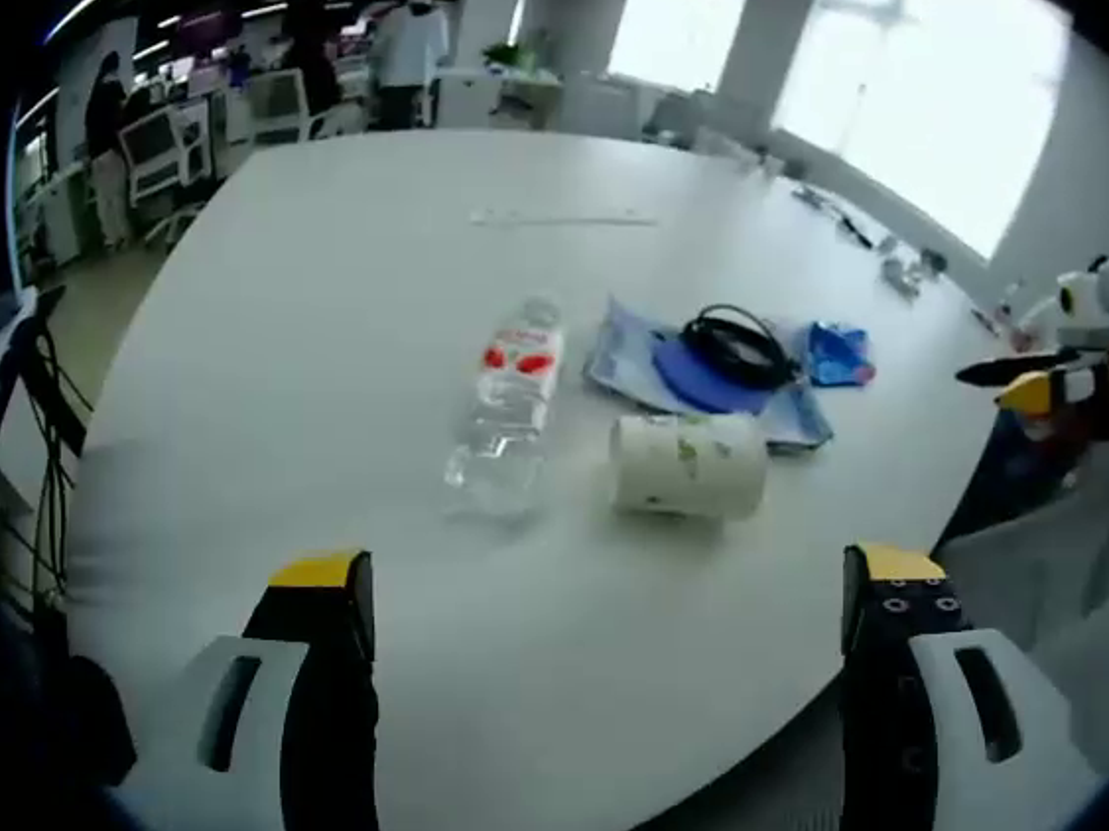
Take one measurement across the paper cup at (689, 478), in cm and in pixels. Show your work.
Real span ≈ 5.5 cm
Endpoints: (689, 418), (689, 514)
Span in the image = 514 - 418 = 96 px
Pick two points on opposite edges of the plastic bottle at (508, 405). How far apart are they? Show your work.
Real span ≈ 4.2 cm
Endpoints: (472, 399), (546, 413)
Span in the image = sqrt((546 - 472)^2 + (413 - 399)^2) = 75 px
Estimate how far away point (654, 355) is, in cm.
35.3
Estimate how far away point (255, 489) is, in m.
0.192
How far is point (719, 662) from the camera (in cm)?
18.7
